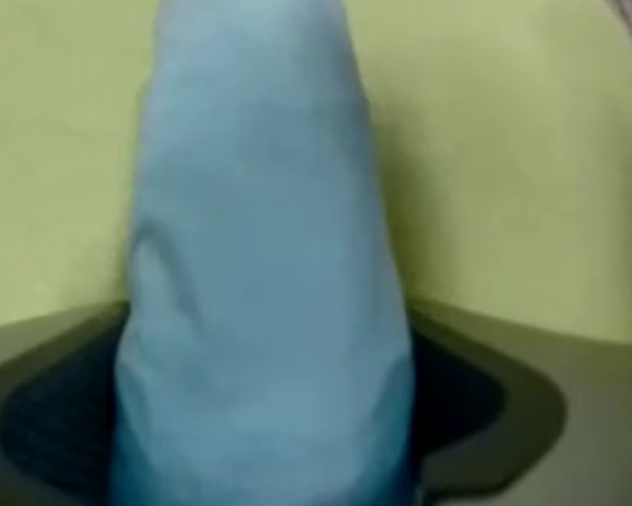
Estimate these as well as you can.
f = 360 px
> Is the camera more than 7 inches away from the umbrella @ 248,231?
nope
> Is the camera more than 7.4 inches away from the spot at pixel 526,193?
nope
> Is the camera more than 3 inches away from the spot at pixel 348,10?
yep
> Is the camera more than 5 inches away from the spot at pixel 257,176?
nope
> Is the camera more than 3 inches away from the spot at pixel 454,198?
yep
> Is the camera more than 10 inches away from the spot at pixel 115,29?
nope
